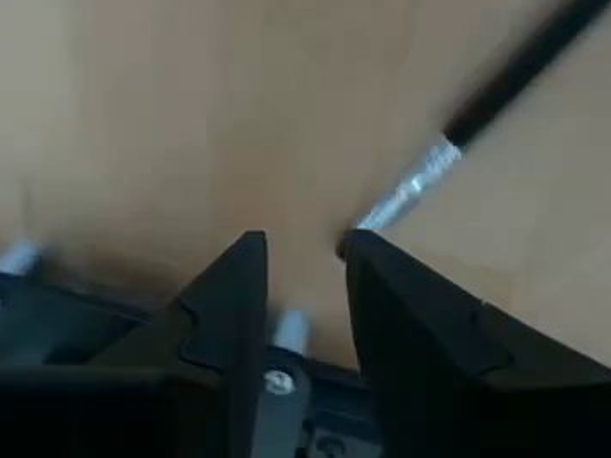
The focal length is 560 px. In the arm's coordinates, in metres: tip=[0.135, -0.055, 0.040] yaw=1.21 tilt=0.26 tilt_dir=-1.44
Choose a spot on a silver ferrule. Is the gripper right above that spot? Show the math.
Silver ferrule: at (395, 204)
Spot straight below the gripper: (319, 139)
Offset right in the image: about 0.023 m
Offset up in the image: about -0.018 m
Image right, in the arm's axes = (cos(yaw), sin(yaw)) = (cos(1.21), sin(1.21)) = (0.353, 0.936)
Image up, in the arm's axes = (-sin(yaw), cos(yaw)) = (-0.936, 0.353)
Move = offset right * image right + offset up * image up = 0.023 * (0.353, 0.936) + (-0.018) * (-0.936, 0.353) = (0.025, 0.015) m
Goal = tip + move = (0.135, -0.055) + (0.025, 0.015) = (0.160, -0.040) m
Distance to move = sqrt(0.025^2 + 0.015^2) = 0.029 m
Lined up (within 0.02 m)? 0.029 >= 0.02, so no
